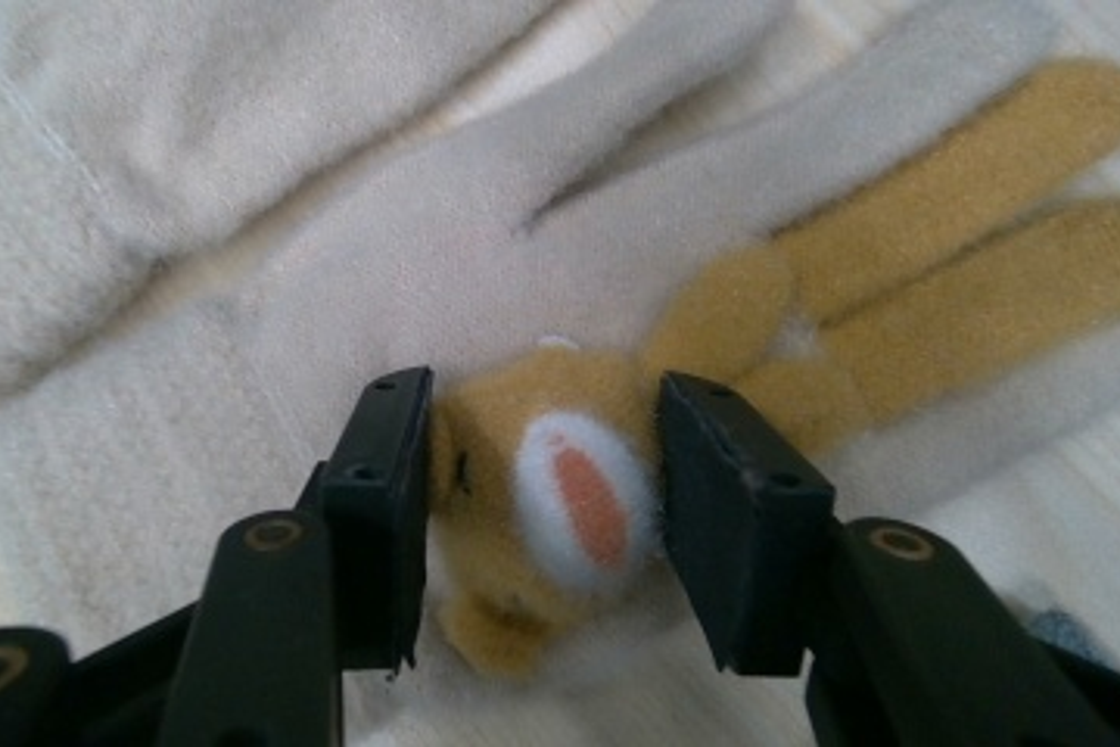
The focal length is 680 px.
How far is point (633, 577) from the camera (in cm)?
8.3
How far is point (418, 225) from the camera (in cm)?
12.0
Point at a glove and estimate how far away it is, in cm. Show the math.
Position in the image: (468, 256)
Edge pixels: (439, 141), (551, 332)
Size in pixels = √((551 − 439)² + (332 − 141)²) = 221 px
True size ≈ 4.1 cm
Distance from the camera = focal length × true size ÷ size in pixels = 680 × 4.1 ÷ 221 = 12.6 cm
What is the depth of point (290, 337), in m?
0.12
